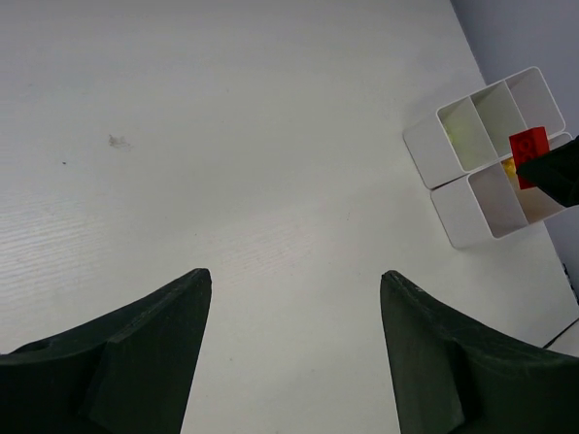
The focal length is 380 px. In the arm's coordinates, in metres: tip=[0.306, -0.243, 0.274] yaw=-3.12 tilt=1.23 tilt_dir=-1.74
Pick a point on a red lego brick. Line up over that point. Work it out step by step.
Red lego brick: pixel (529, 145)
Where the gripper would land: (181, 319)
Error right in the image ≈ 0.317 m
Error up in the image ≈ 0.184 m
Image right, in the arm's axes = (cos(yaw), sin(yaw)) = (cos(-3.12), sin(-3.12)) = (-1.000, -0.022)
Image up, in the arm's axes = (-sin(yaw), cos(yaw)) = (0.022, -1.000)
Move = error right × image right + error up × image up = 0.317 × (-1.000, -0.022) + 0.184 × (0.022, -1.000) = (-0.313, -0.191) m
Target = tip + move = (0.306, -0.243) + (-0.313, -0.191) = (-0.007, -0.434) m
Length of the move = √((-0.313)² + (-0.191)²) = 0.367 m
Lined up to begin with (within 0.02 m)? 0.367 ≥ 0.02, so no
